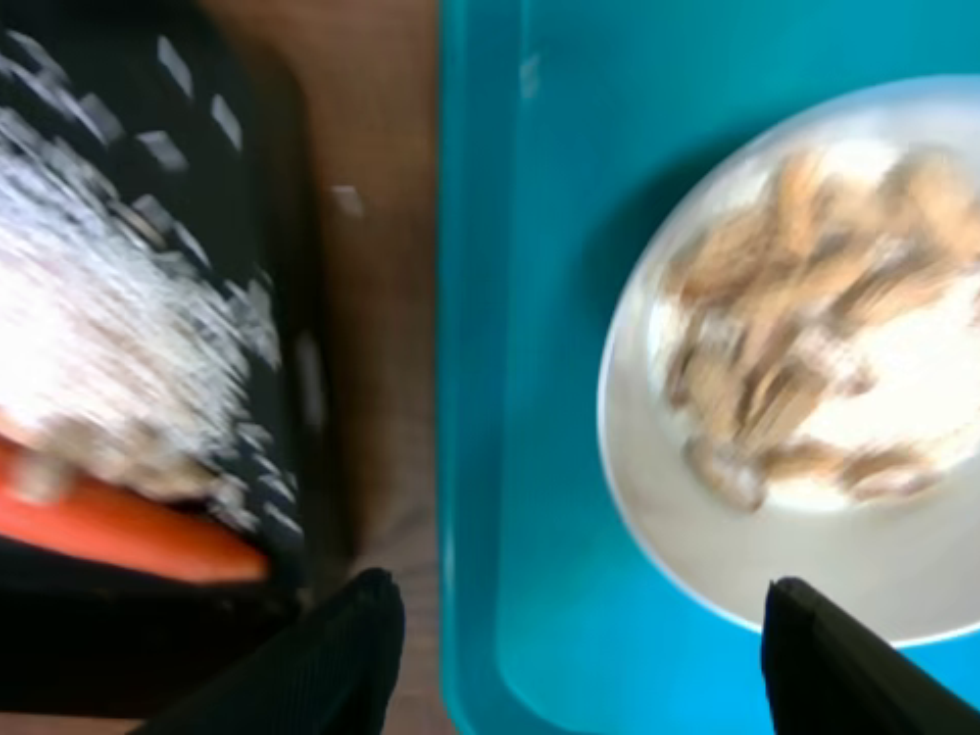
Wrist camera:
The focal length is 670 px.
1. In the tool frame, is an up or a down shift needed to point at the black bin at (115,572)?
Down
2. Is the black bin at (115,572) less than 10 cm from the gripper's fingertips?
No
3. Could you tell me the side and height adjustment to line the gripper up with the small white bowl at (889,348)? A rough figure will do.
7 cm to the right, then 1 cm up
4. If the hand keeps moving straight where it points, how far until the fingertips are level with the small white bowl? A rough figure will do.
8 cm
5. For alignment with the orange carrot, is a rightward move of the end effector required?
No
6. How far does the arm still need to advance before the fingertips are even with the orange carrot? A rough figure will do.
8 cm
